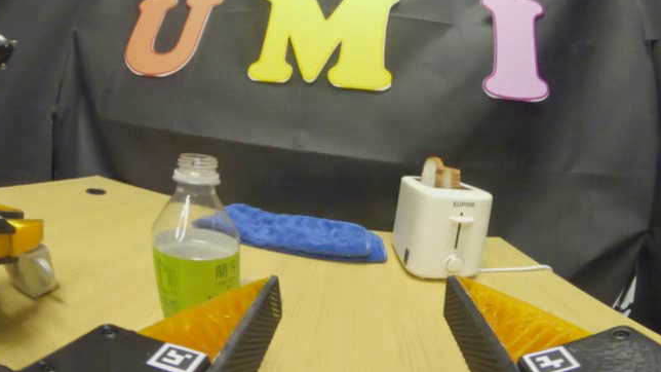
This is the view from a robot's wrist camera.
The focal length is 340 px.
depth margin pixel (x=551, y=147) over pixel (x=351, y=338): 30 centimeters.
pixel (x=444, y=141) depth: 69 centimeters.
farther object (pixel (x=269, y=86) | pixel (x=381, y=341)): Pixel (x=269, y=86).
dist pixel (x=351, y=338) to pixel (x=269, y=86): 68 centimeters.
pixel (x=152, y=148) range from camera: 89 centimeters.
